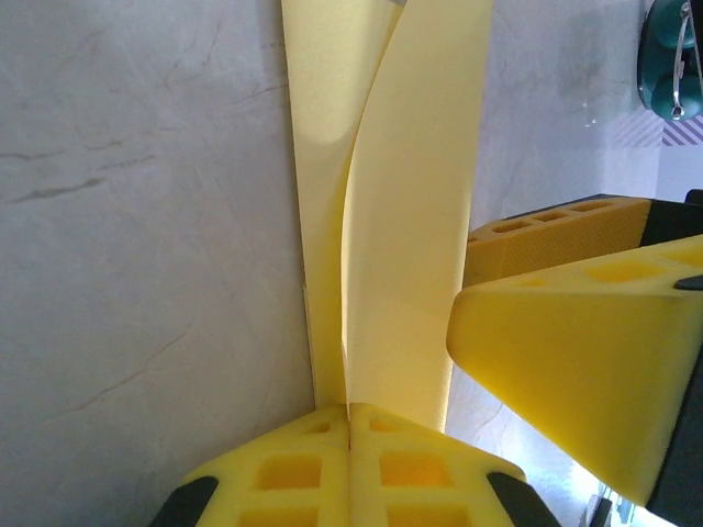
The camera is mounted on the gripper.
At what distance from the camera does the paper at (406,199) appear? No need to be exact.

The depth of the paper at (406,199) is 10 cm.

What's the distance from my viewpoint to the surface at (218,232)? No need to be exact.

The distance between the lens and the surface at (218,232) is 7 cm.

how far away is the surface at (300,230) from the camera in this shot
No need to be exact.

The distance from the camera to the surface at (300,230) comes out to 8 cm.

At what distance from the camera does the surface at (158,217) appear? No need to be exact.

In camera coordinates, the surface at (158,217) has a depth of 6 cm.

Taking depth into account, what's the distance between the surface at (218,232) and the paper at (406,199)? No need to be exact.

The real-world distance between the surface at (218,232) and the paper at (406,199) is approximately 4 cm.

Seen from the camera, which is farther off, the surface at (328,237) or the surface at (623,367)?

Of the surface at (328,237) and the surface at (623,367), the more remote from the camera is the surface at (328,237).

What's the length of the vector from the surface at (623,367) to the surface at (328,237)? No need to be exact.

The real-world distance between the surface at (623,367) and the surface at (328,237) is approximately 5 cm.

Report the depth value at the surface at (409,289). No need to be exact.

The camera is separated from the surface at (409,289) by 10 cm.

